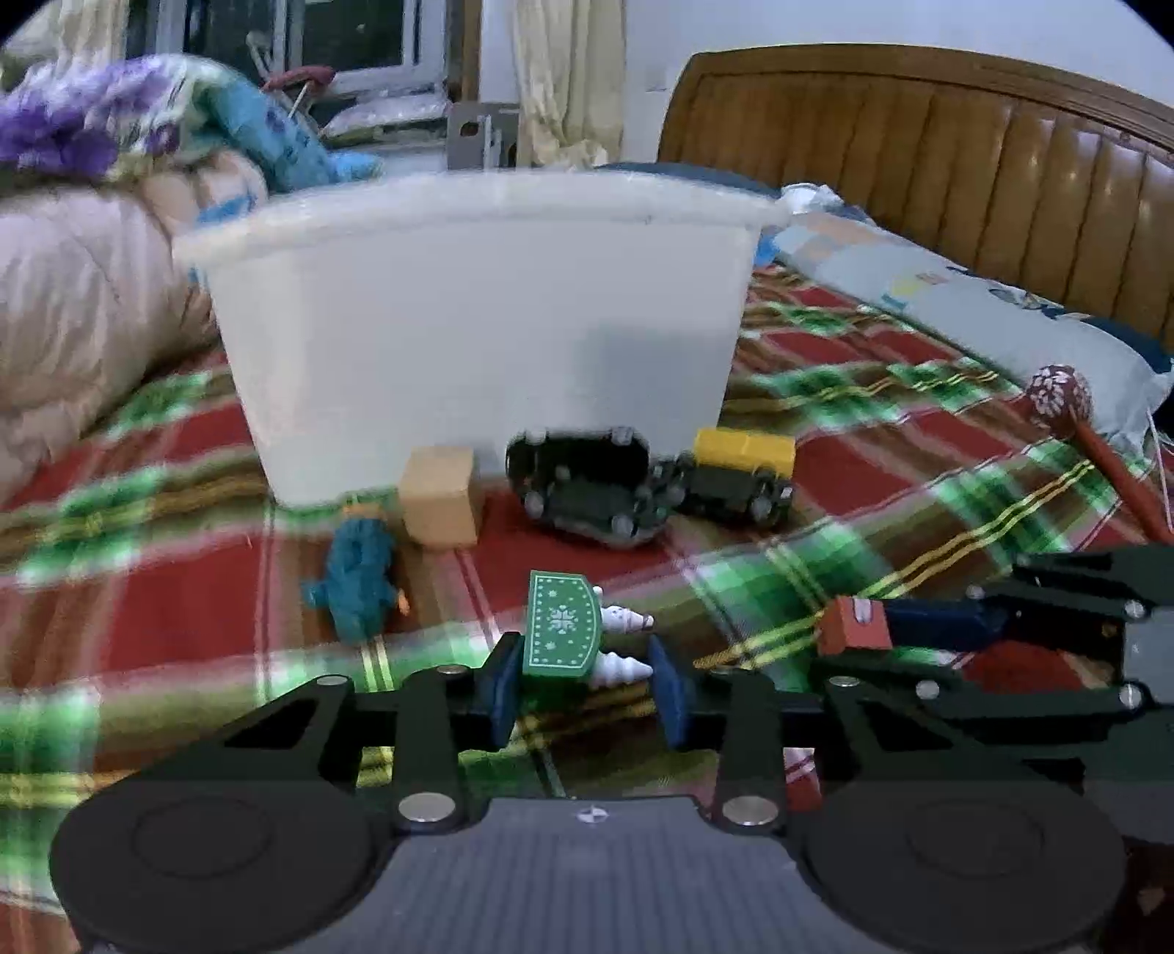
Query: If one were laid flat on top of the other, which could completely hide the other from above, the black toy car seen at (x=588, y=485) or the translucent white plastic bin seen at (x=470, y=310)?
Result: the translucent white plastic bin
Query: Suppose a gap were cut just big enough for the translucent white plastic bin seen at (x=470, y=310) to drop through. Could the black toy car be dropped through it?
Result: yes
